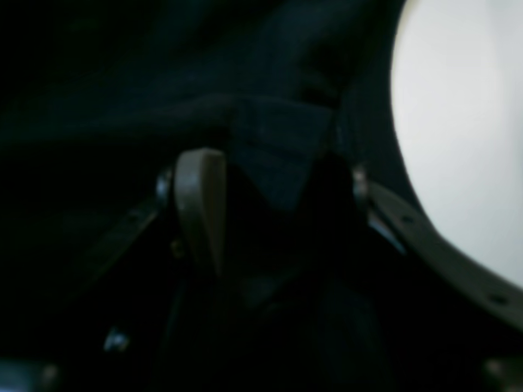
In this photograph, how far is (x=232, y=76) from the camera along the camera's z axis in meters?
0.125

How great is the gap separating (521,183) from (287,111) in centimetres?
10.3

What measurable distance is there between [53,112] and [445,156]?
16.2 cm

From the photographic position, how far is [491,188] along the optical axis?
0.120 meters

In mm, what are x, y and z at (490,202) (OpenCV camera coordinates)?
(95, 3, 119)

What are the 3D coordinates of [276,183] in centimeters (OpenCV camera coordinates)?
(0.6, -0.5, 11.0)

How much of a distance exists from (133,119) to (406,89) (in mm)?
113

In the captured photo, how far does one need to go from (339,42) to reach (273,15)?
0.031m

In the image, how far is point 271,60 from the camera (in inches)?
4.83

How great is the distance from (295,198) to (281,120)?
31mm

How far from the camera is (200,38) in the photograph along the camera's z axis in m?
0.127

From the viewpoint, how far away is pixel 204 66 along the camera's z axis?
0.127m

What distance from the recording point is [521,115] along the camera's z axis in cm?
12.5

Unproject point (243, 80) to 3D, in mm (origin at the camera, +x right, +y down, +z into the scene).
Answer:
(-7, -48, 124)

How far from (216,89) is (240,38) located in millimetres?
25

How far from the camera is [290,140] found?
0.371ft

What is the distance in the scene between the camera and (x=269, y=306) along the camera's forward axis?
102 millimetres

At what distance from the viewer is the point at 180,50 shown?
0.418 feet
